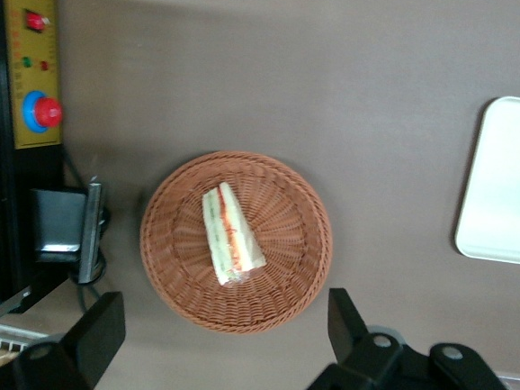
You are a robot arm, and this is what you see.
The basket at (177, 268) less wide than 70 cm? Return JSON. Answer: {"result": true}
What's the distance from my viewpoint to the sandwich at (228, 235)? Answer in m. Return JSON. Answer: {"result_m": 0.486}
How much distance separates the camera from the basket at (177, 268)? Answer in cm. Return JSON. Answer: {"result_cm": 57.6}
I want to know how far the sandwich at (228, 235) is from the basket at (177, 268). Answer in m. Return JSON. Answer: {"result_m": 0.149}
